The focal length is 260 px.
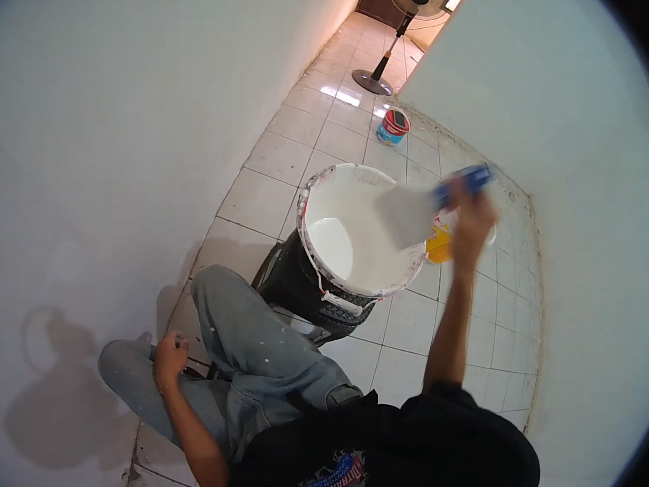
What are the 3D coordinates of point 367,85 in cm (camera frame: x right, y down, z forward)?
(42.0, -141.5, 195.8)

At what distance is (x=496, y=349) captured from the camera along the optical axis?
1.29 meters

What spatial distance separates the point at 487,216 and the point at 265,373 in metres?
0.45

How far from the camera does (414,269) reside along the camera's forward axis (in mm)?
493

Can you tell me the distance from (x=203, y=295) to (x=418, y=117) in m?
2.20

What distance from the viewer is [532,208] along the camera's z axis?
200.4cm

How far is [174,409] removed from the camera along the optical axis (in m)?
0.31

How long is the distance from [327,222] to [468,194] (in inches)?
16.75

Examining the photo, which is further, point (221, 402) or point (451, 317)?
point (221, 402)

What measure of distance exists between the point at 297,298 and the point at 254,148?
99.8 cm

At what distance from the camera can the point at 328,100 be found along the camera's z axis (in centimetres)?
162.6

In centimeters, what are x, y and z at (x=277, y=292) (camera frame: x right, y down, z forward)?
(-11.8, 12.3, 62.5)

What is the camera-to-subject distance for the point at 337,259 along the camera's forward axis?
64.9 centimetres

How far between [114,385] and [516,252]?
2518mm

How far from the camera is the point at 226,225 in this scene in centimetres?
107.8

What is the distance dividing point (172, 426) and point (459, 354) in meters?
0.50

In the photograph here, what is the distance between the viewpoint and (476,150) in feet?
7.06

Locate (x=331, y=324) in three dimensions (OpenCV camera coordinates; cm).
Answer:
(2.1, 20.5, 62.7)

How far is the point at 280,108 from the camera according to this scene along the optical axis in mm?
1456
